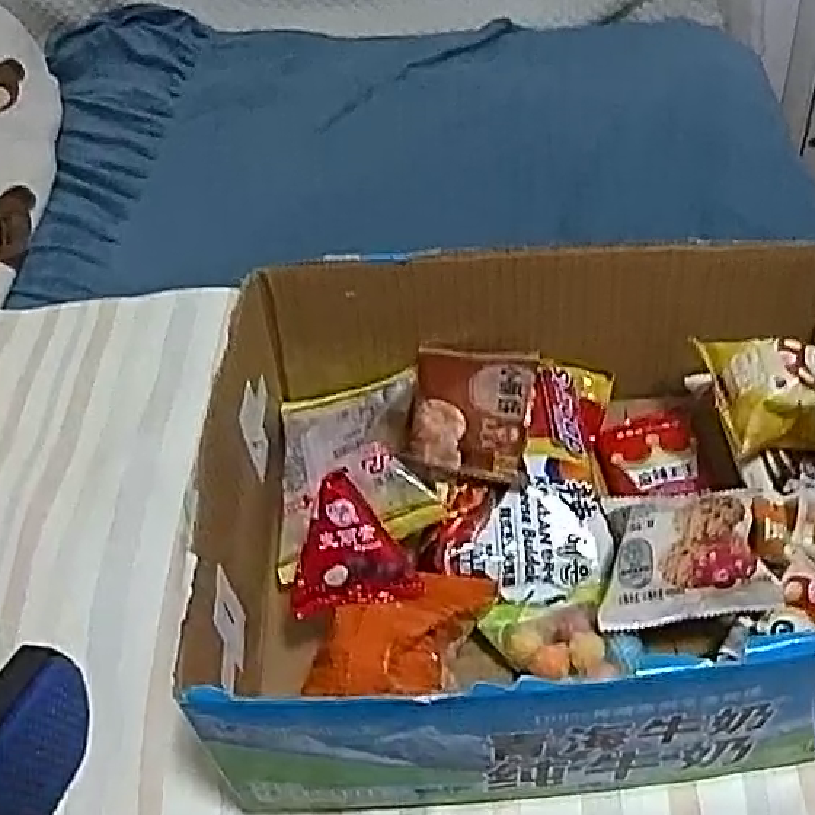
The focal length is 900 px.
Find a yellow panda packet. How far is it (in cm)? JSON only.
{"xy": [786, 393], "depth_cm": 41.7}
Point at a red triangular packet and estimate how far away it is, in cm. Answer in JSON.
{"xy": [344, 550], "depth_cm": 37.4}
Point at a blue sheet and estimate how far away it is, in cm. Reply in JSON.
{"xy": [441, 160], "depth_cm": 129.2}
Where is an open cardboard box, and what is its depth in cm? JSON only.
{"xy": [588, 758], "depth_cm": 32.7}
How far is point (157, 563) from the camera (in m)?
0.443
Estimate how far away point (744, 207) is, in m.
1.197
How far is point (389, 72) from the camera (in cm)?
148.0
